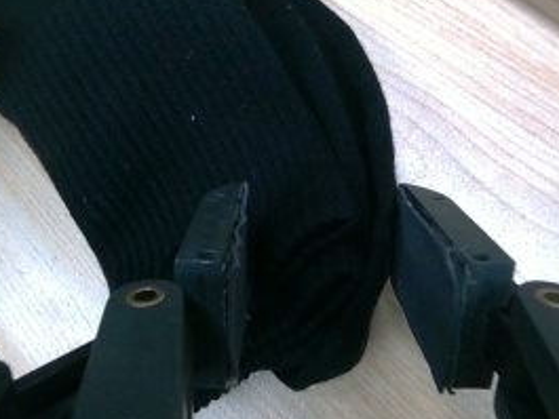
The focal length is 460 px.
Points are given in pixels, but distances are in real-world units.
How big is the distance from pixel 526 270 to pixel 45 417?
11.4cm

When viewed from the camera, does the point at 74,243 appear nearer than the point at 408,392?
No

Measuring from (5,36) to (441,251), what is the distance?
0.125 metres

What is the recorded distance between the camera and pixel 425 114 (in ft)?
0.432

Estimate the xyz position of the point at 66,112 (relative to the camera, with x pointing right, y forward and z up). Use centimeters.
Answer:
(-5.4, 11.6, 2.5)

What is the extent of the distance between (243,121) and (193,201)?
0.075 feet

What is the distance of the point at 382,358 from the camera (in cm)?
12.5

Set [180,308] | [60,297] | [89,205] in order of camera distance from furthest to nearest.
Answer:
[60,297] > [89,205] > [180,308]

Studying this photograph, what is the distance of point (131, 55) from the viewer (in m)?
0.112

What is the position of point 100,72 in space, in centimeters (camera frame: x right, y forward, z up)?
(-4.5, 11.3, 3.4)

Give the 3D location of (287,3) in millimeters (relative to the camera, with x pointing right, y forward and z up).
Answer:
(2, 120, 55)

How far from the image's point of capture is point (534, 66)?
127 mm

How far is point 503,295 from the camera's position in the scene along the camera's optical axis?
0.227 ft

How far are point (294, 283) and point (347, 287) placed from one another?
0.45 inches

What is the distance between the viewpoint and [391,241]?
101mm

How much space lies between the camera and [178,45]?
4.36 inches

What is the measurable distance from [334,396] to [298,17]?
0.336 ft

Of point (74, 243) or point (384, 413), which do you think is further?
point (74, 243)

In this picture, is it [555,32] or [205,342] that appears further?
[555,32]

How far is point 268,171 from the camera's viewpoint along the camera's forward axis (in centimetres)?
10.5

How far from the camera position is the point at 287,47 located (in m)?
0.117

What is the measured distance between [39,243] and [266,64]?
99 millimetres

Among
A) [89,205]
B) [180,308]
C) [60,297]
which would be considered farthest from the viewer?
[60,297]
